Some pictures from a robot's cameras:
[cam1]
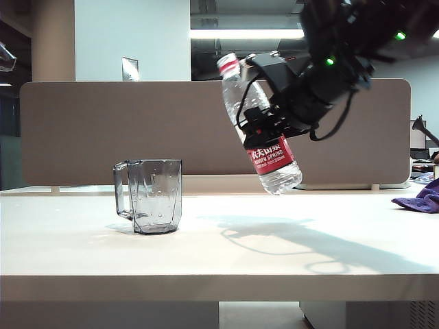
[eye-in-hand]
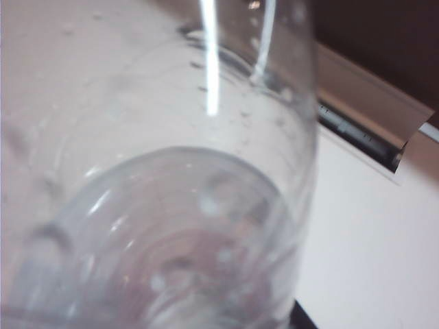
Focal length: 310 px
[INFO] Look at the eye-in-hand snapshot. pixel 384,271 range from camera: 290 mm
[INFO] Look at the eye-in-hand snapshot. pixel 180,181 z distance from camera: 296 mm
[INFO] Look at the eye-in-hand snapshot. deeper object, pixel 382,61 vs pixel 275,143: Pixel 382,61
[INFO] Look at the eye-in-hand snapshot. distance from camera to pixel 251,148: 350 mm
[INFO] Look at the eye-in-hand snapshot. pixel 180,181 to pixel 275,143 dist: 130 mm
